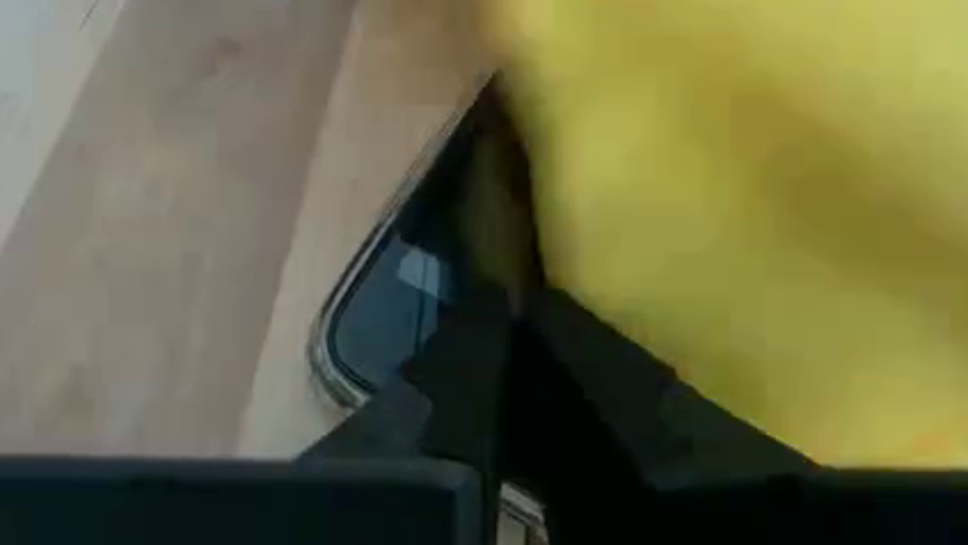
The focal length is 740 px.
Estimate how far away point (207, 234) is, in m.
0.118
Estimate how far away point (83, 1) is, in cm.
13.7
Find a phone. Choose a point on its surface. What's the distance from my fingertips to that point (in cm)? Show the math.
Where the fingertips would meet: at (512, 325), depth ≈ 11.0 cm
Phone: at (449, 243), depth ≈ 11.4 cm
Ahead = object depth − fingertip depth = 11.4 − 11.0 = 0.4 cm
Right of the fingertips ≈ -0.9 cm
Down from the fingertips ≈ -1.2 cm
Straight-line distance = √(ahead² + right² + down²) = √(0.4² + (-0.9)² + (-1.2)²) = 1.6 cm
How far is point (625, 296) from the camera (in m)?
0.100
